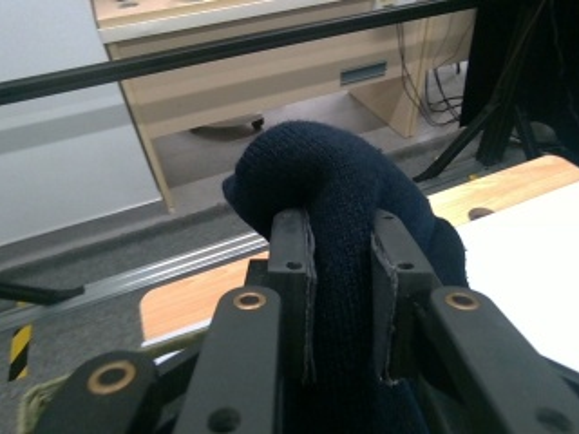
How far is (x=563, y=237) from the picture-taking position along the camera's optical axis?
57.1cm

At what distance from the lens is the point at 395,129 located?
6.467 feet

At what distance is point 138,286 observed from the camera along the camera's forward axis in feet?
4.396

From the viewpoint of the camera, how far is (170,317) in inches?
21.23

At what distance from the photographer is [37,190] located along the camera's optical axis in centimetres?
135.5

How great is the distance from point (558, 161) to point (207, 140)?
1.600 meters

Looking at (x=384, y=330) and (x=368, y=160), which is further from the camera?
(x=368, y=160)

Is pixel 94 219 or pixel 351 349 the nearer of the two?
pixel 351 349

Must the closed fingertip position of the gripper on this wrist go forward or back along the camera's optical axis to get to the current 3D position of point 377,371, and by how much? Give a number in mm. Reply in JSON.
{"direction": "back", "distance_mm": 27}

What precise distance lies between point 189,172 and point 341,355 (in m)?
1.809

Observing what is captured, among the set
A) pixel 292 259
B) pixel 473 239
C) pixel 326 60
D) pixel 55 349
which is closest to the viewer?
pixel 292 259

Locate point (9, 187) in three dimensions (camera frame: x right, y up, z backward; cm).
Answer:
(-93.4, 10.0, -131.2)

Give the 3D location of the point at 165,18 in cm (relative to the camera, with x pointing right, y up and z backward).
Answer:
(-37.0, 59.2, -116.9)

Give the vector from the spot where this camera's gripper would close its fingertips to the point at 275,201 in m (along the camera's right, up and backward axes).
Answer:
(-0.015, 0.012, -0.005)

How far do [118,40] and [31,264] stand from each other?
2.883ft

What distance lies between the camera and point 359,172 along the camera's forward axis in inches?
4.25

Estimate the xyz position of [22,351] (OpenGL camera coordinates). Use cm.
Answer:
(-81.2, -41.0, -119.3)

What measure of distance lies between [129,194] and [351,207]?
5.093ft

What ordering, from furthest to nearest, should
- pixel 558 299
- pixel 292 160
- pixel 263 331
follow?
1. pixel 558 299
2. pixel 292 160
3. pixel 263 331

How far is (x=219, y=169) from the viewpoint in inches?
71.57

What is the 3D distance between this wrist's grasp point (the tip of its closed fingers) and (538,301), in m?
0.502

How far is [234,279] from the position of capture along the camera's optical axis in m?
0.581

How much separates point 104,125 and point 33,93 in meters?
0.435

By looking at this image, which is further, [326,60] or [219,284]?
[326,60]

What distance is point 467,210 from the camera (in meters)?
0.657

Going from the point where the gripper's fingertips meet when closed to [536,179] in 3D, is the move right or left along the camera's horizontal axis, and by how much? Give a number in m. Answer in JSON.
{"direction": "right", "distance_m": 0.438}

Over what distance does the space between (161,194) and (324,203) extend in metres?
1.557
